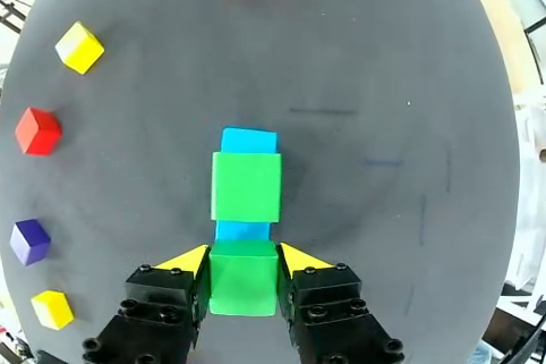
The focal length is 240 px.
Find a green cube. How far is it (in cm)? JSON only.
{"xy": [246, 179], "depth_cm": 10.3}
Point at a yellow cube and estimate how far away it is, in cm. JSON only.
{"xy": [79, 49], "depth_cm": 14.2}
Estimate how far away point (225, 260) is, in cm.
9.6
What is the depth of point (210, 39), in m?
0.166
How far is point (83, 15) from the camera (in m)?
0.169
